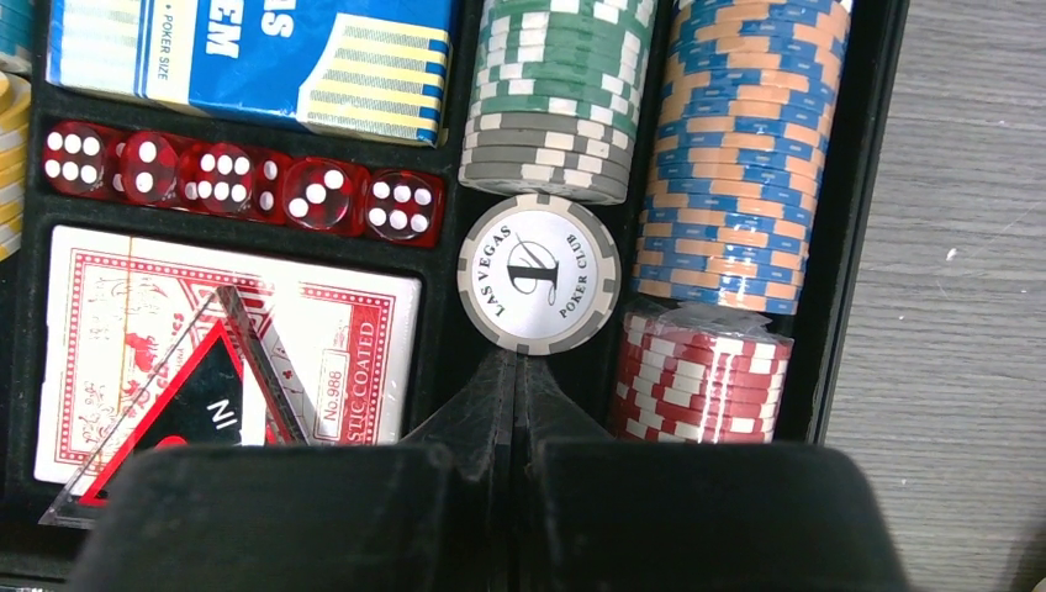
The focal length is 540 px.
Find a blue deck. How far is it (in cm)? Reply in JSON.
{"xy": [259, 49], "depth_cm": 12.2}
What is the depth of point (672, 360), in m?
0.118
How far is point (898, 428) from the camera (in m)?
0.167
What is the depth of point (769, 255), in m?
0.112
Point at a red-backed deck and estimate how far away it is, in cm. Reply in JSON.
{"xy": [345, 345], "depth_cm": 13.1}
